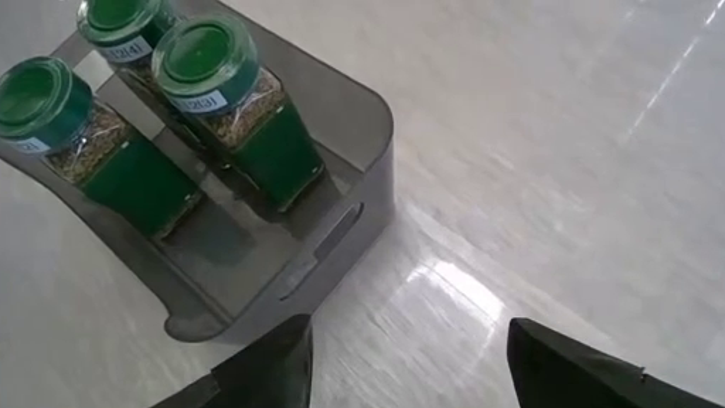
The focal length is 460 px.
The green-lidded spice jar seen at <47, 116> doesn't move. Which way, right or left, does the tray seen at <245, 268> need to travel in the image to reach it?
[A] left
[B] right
[A] left
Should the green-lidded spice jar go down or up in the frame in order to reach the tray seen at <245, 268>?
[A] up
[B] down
[B] down
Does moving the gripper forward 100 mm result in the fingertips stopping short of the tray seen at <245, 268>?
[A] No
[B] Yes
[B] Yes
